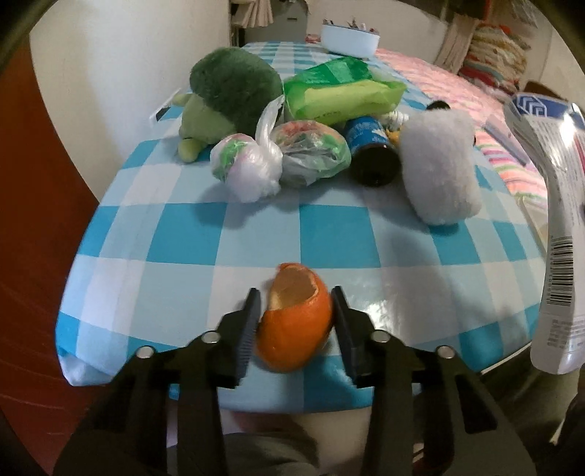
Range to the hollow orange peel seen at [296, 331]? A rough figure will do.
~10cm
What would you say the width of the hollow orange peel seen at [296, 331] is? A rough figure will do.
~3cm
